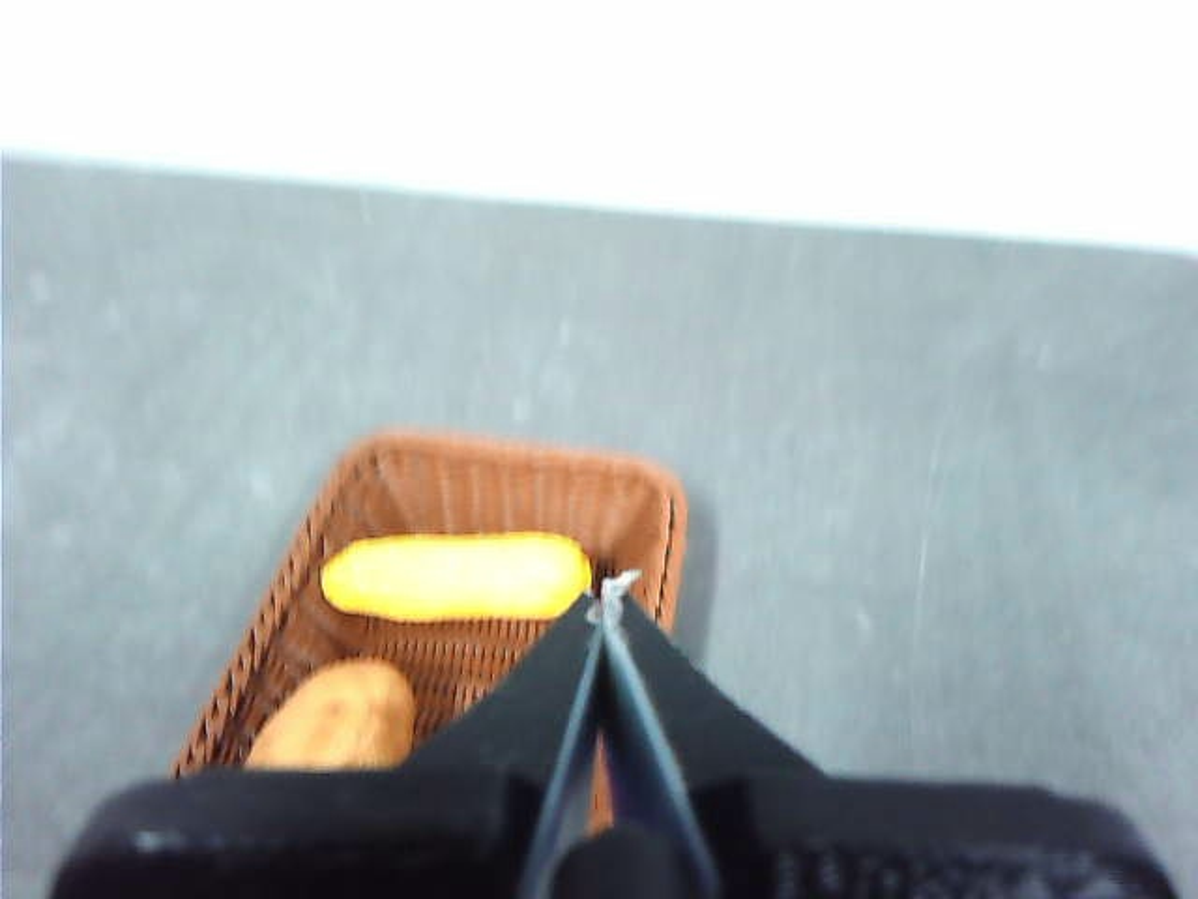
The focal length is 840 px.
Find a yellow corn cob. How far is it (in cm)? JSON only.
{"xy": [453, 575], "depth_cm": 41.9}
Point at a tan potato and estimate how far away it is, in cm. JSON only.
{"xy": [334, 716], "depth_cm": 35.1}
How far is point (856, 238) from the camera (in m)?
0.720
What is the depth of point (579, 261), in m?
0.696
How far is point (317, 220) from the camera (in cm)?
72.9
